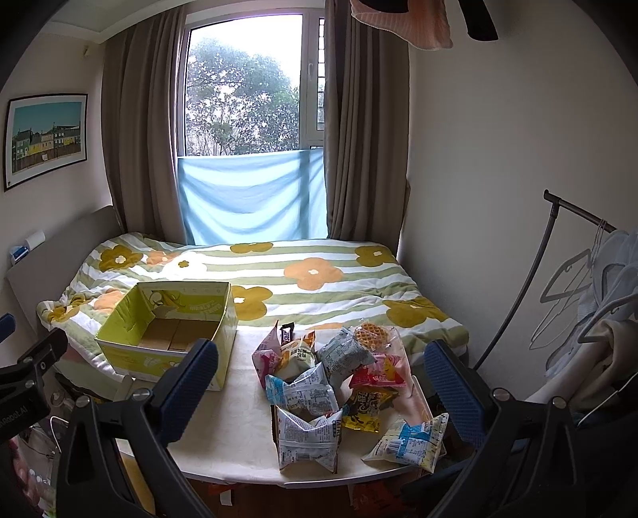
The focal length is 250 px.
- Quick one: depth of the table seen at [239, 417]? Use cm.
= 37.8
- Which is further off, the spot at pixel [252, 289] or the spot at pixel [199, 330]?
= spot at pixel [252, 289]
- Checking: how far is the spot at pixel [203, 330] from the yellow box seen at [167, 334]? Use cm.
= 10.6
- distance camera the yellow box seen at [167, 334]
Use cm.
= 53.8
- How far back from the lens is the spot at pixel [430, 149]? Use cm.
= 105.5
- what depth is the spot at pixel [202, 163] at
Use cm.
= 140.2
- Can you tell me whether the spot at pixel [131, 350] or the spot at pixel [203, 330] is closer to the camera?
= spot at pixel [131, 350]
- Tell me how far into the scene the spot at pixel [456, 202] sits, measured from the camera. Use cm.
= 91.7
